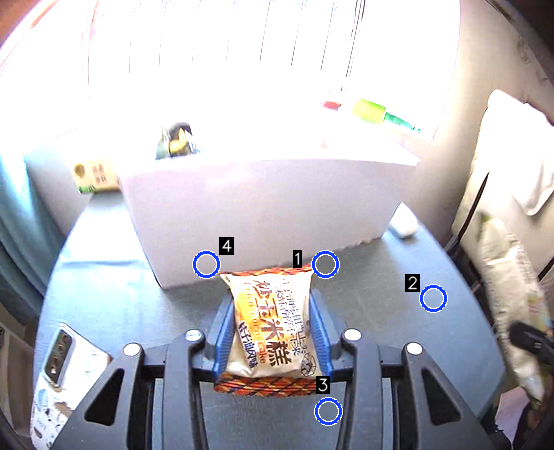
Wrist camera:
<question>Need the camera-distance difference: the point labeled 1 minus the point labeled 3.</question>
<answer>4.4 inches</answer>
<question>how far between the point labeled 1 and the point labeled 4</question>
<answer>5.1 inches</answer>
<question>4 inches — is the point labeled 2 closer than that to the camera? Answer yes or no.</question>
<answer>no</answer>
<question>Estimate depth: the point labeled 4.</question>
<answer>7.3 inches</answer>
